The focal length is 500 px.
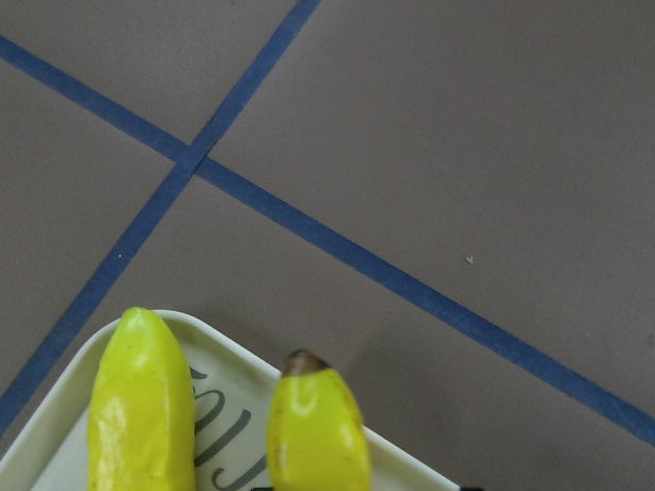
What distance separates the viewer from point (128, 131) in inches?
8.95

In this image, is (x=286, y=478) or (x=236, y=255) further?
(x=236, y=255)

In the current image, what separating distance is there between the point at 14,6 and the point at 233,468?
0.243 m

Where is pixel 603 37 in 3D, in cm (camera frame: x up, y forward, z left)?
(10.0, 23.6, -13.2)

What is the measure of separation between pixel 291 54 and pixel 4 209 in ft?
0.480

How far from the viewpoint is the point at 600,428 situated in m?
0.190

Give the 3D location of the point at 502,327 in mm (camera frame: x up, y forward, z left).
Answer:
(-33, 201, -71)

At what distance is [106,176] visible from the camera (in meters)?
0.221

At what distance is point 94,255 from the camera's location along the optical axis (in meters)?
0.212

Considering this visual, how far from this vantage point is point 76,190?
220 millimetres

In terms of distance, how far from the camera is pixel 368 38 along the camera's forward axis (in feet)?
0.781

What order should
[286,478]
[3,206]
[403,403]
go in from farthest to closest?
[3,206]
[403,403]
[286,478]

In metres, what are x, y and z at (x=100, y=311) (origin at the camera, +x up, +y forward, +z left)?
(-0.027, 0.206, 0.094)

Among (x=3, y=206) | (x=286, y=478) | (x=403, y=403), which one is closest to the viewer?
(x=286, y=478)

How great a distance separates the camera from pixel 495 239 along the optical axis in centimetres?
21.1

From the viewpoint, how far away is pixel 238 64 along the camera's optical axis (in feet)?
0.773

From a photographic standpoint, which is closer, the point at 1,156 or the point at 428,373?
the point at 428,373

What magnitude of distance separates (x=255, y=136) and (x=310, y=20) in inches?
2.63

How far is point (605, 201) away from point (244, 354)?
0.166 metres

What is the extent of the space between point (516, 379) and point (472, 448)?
32mm

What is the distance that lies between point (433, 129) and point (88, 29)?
174mm

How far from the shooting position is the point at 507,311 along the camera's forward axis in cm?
20.3
